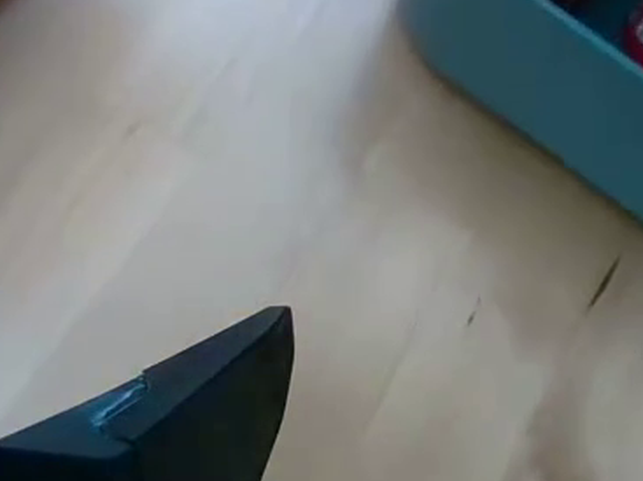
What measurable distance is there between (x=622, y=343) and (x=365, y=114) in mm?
125

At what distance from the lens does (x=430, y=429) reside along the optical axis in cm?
18.1

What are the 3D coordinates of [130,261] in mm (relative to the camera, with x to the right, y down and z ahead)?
(-60, 7, 192)

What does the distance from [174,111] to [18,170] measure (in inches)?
2.06

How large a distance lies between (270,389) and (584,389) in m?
0.135

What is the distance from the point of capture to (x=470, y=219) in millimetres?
200

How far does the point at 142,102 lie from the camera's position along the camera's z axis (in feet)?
0.676

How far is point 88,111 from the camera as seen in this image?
20.4 cm

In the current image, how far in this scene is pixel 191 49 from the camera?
0.696 feet

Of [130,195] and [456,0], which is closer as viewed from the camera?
[456,0]

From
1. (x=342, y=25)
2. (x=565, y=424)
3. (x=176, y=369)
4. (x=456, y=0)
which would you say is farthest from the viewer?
(x=342, y=25)

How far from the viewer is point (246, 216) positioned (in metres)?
0.197

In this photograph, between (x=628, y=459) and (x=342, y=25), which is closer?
(x=628, y=459)

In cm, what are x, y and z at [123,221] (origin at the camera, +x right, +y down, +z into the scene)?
(-6.3, -0.6, 19.5)

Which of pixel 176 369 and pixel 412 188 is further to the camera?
pixel 412 188

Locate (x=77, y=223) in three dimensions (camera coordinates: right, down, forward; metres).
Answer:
(-0.077, -0.006, 0.194)

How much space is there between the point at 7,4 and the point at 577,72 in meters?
0.194

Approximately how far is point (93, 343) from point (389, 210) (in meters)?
0.104

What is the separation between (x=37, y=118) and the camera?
203 millimetres

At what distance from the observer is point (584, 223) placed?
7.92 inches

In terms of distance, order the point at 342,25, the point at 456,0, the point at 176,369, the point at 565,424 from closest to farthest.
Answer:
the point at 176,369 < the point at 456,0 < the point at 565,424 < the point at 342,25

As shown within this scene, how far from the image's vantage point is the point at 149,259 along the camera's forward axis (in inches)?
7.57
